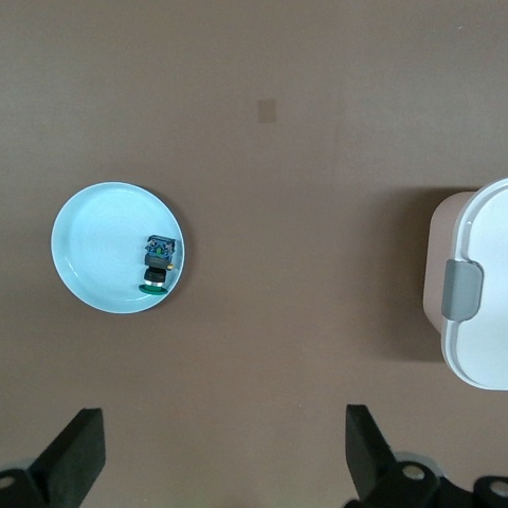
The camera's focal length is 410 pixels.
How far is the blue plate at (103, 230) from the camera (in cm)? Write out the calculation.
Actual span ≈ 18.4 cm
Opposite edges: (73, 293), (162, 203)
Span in the image = √((162 − 73)² + (293 − 203)²) = 127 px
Depth = focal length × actual span / span in the image = 410 × 18.4 / 127 = 59.4 cm
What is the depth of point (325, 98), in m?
0.534
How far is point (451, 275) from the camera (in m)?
0.430
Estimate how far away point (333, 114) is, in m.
0.538
